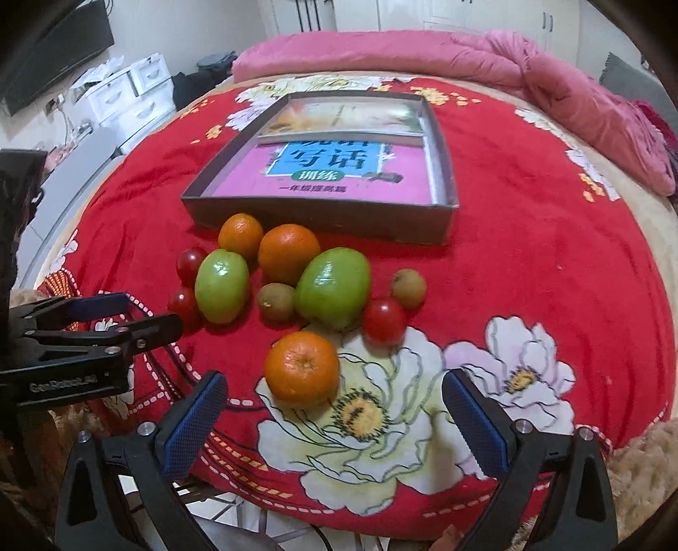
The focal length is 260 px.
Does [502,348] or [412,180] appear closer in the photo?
[502,348]

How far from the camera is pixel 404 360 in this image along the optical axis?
14.3cm

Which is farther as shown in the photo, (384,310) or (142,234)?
(142,234)

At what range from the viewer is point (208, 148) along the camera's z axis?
0.291 meters

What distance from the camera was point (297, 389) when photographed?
12.0 centimetres

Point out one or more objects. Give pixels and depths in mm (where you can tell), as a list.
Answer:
- pink book (322, 178): 225 mm
- grey box (322, 216): 177 mm
- pink quilt (466, 55)

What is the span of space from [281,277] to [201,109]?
570mm

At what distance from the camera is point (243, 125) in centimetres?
31.6

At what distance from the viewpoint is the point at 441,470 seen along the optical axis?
11.1cm

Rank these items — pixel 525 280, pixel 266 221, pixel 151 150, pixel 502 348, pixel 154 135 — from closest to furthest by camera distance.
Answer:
pixel 502 348
pixel 525 280
pixel 266 221
pixel 151 150
pixel 154 135

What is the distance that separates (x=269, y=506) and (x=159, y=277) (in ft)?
0.659

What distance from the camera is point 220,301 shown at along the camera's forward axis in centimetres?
15.4

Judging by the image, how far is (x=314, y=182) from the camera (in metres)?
0.223

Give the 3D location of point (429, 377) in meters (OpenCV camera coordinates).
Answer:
(0.052, 0.045, 0.134)

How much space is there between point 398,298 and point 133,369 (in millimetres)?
214

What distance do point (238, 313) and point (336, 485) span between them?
0.409 feet

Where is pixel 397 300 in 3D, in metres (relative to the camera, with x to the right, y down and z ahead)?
(0.036, 0.002, 0.151)

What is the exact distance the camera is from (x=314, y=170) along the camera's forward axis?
234mm
